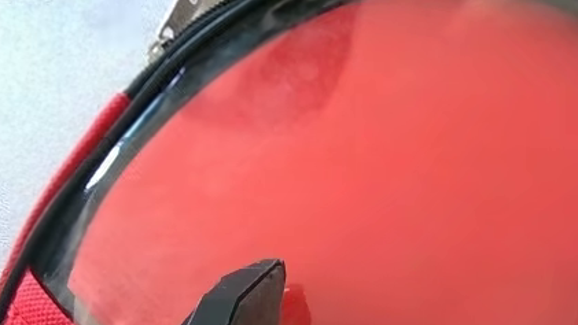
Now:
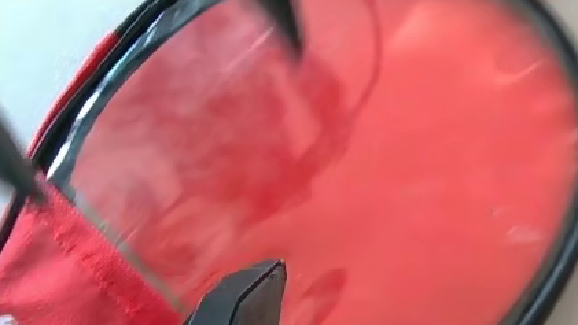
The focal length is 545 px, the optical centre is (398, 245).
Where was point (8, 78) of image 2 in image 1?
[4, 143]
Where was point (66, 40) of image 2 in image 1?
[72, 95]
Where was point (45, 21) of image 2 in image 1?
[49, 74]
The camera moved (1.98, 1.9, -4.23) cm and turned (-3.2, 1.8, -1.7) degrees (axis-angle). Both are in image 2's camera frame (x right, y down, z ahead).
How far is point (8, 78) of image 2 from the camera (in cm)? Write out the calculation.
In image 1: (4, 143)
Lens distortion: too large to triangulate
Depth ≈ 21.9 cm
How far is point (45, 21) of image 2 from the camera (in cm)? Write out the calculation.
In image 1: (49, 74)
Lens distortion: small
With the camera's turn undone = (49, 74) rotated by (3.2, -1.8, 1.7) degrees = (23, 25)
Shift in x = 23 − 45 = -22 px
Pixels from centre = 23 − 398 = -375 px
Depth = (focal length × move right − pixels from centre × move ahead) ÷ shift = (545 × 1.98 − (-375) × (-4.23)) ÷ (-22) = (1079.1 − 1586.25) ÷ (-22) = -507.15 ÷ (-22) = 23.1 cm
